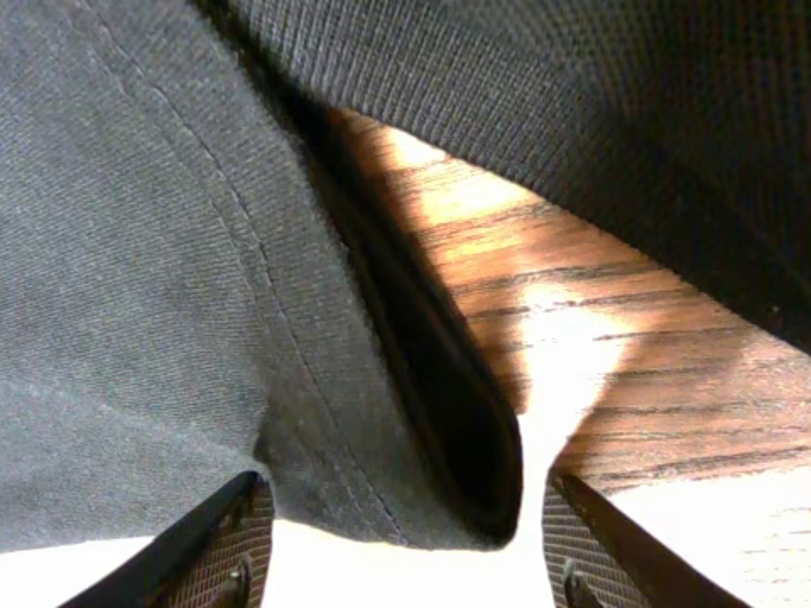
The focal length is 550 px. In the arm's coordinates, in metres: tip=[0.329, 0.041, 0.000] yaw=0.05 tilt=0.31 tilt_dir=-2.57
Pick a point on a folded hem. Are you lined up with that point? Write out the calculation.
Folded hem: pixel (411, 424)
Going straight down, the gripper lands at: (404, 503)
Error right in the picture ~ 0.002 m
Error up in the picture ~ 0.026 m
Picture right, in the arm's axes = (cos(yaw), sin(yaw)) = (cos(0.05), sin(0.05)) = (0.999, 0.050)
Picture up, in the arm's axes = (-sin(yaw), cos(yaw)) = (-0.050, 0.999)
Move = error right * picture right + error up * picture up = 0.002 * (0.999, 0.050) + 0.026 * (-0.050, 0.999) = (0.001, 0.026) m
Target = tip + move = (0.329, 0.041) + (0.001, 0.026) = (0.330, 0.067) m
Distance to move = sqrt(0.001**2 + 0.026**2) = 0.026 m
Lined up (within 0.02 m)? 0.026 >= 0.02, so no
